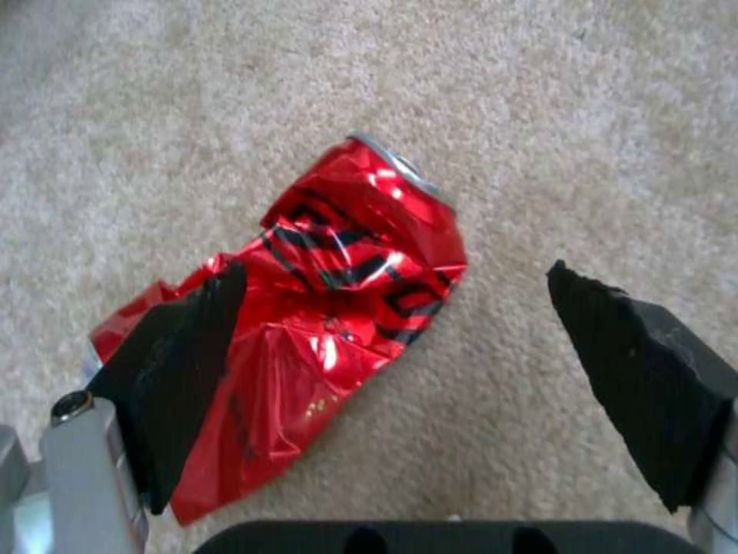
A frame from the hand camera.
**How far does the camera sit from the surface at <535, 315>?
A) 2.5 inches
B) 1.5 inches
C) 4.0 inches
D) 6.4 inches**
D)

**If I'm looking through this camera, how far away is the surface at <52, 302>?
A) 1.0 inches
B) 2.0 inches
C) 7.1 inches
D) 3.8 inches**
C)

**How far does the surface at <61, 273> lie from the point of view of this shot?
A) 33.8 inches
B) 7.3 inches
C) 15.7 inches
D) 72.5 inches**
B)

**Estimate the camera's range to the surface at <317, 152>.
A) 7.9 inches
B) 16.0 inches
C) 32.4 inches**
A)

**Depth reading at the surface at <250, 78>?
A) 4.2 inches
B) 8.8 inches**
B)

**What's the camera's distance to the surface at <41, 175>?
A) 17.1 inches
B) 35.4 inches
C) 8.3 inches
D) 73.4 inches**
C)

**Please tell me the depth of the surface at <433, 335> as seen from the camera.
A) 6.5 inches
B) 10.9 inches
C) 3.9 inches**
A)

